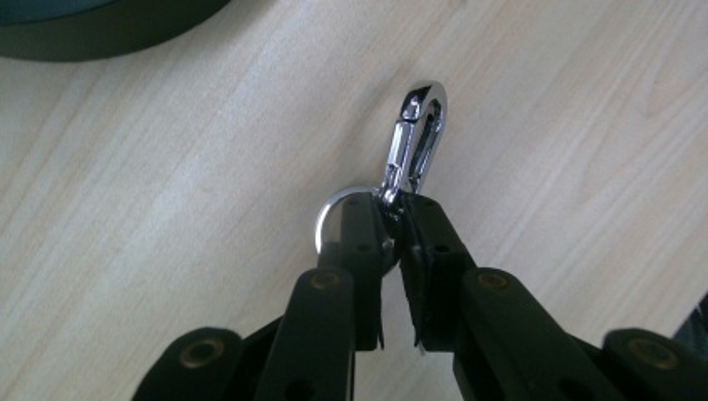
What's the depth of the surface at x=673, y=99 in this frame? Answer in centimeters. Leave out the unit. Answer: 13.4
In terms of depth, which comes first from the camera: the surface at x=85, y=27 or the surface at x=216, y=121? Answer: surface at x=85, y=27
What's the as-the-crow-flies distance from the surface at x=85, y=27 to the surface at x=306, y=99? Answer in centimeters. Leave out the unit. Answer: 5.7
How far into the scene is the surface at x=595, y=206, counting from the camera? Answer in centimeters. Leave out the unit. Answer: 13.4
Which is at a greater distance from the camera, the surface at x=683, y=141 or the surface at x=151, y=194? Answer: surface at x=683, y=141
